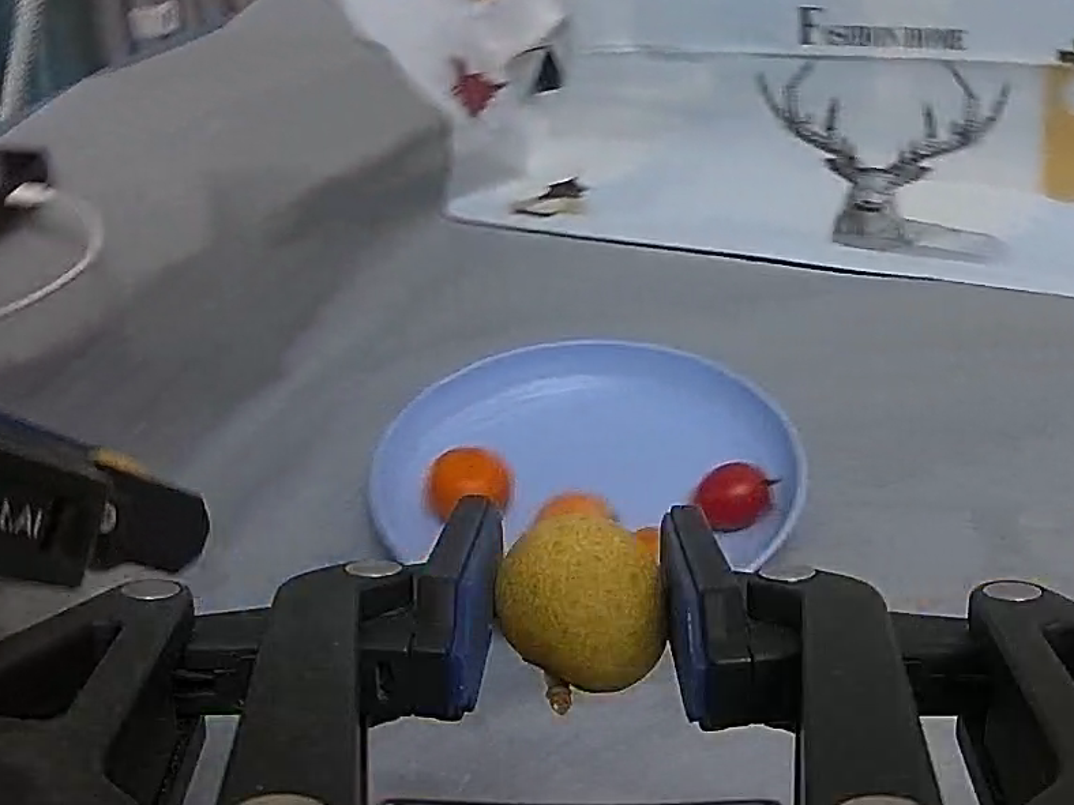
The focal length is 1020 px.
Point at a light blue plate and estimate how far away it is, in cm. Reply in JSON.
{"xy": [627, 424], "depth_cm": 50.3}
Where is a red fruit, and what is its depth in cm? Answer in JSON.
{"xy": [740, 492], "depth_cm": 43.3}
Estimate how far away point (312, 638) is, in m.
0.083
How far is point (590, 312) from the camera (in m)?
0.614
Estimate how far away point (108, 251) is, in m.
0.441
